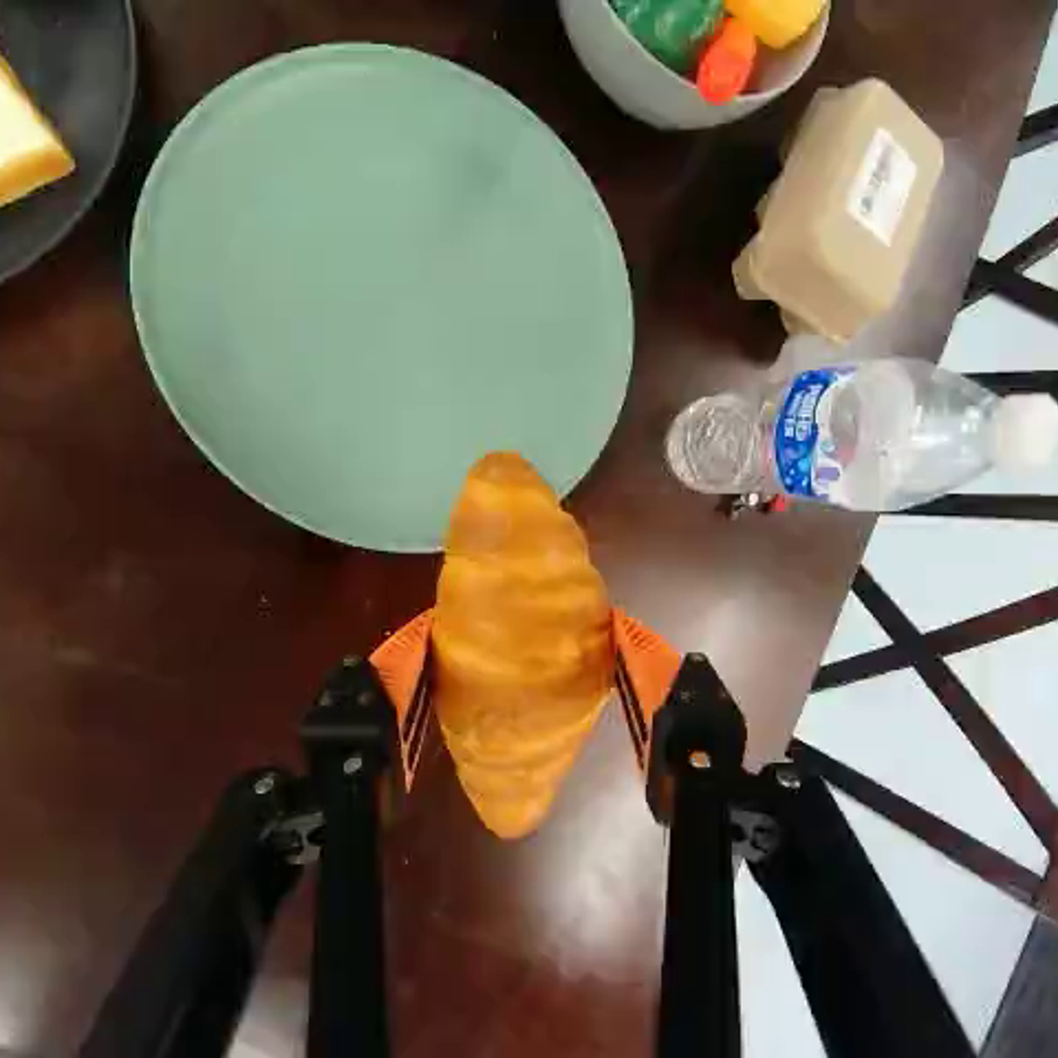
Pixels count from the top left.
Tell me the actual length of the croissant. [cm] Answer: 13.5 cm
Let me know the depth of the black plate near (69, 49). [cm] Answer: 22.9 cm
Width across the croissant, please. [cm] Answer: 5.8 cm
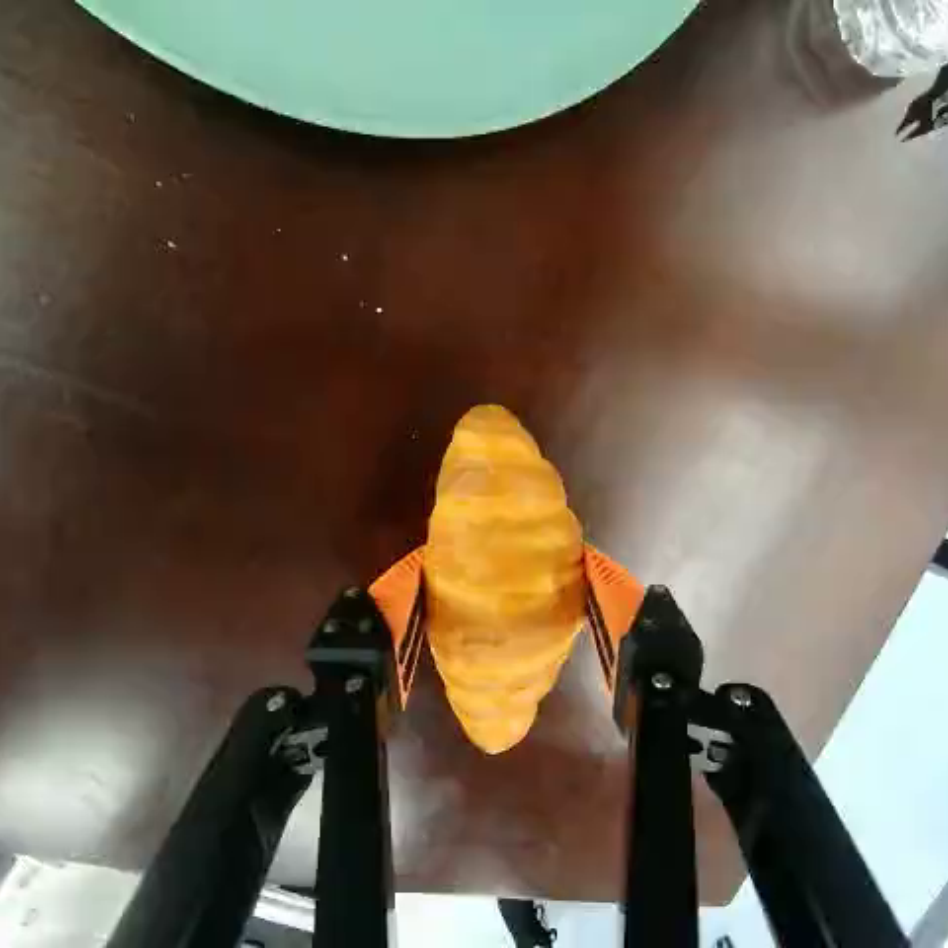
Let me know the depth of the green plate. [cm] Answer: 14.5 cm
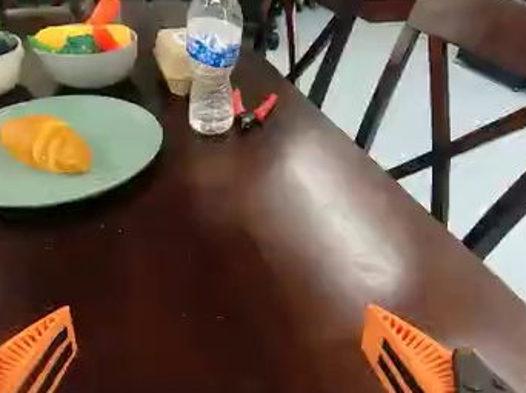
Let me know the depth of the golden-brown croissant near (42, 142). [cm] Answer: 40.7 cm
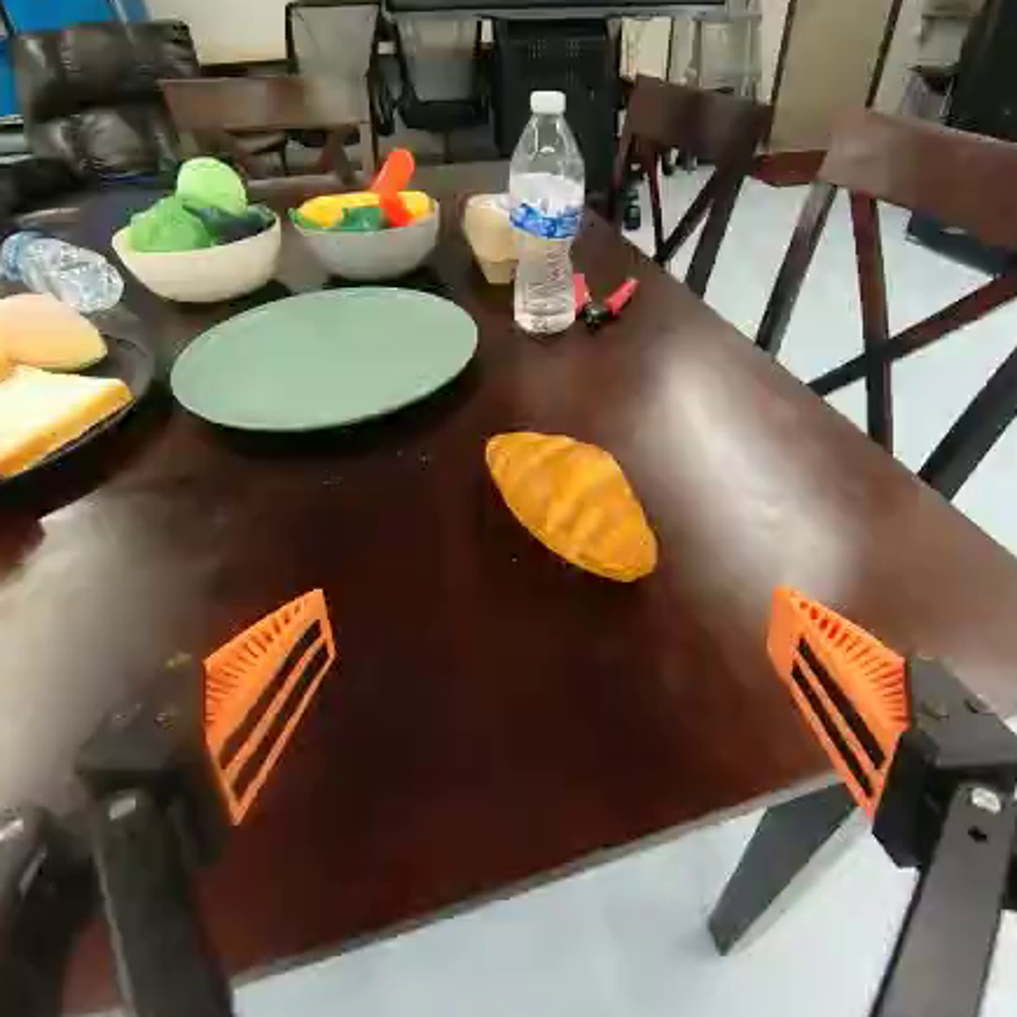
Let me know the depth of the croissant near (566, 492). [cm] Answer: 30.9 cm
